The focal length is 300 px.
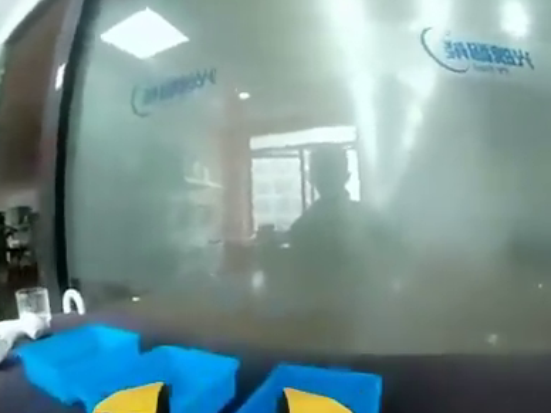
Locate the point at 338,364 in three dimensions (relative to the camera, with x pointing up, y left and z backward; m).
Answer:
(-0.240, -0.106, -0.417)

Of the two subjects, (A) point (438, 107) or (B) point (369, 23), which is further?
(B) point (369, 23)

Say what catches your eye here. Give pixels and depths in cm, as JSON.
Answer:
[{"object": "bins", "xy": [186, 381], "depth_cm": 33.5}]

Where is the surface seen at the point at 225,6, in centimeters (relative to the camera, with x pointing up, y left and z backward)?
(46.6, 9.4, -57.5)

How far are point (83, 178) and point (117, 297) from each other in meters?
0.35

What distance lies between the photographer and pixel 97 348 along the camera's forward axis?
391mm

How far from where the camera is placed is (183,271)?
1.925ft

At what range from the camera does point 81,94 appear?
731mm

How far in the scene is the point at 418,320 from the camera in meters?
0.44

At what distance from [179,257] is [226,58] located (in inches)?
16.86

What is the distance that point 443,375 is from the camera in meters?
0.34

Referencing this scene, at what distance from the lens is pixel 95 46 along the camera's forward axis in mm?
727

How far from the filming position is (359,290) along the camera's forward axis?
1.554 ft

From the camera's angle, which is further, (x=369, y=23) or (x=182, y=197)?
(x=182, y=197)

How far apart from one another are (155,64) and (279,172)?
1.384 ft

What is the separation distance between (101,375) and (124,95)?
2.126 ft

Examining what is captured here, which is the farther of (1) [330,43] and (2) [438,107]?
(1) [330,43]

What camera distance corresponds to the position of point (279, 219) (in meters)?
0.53
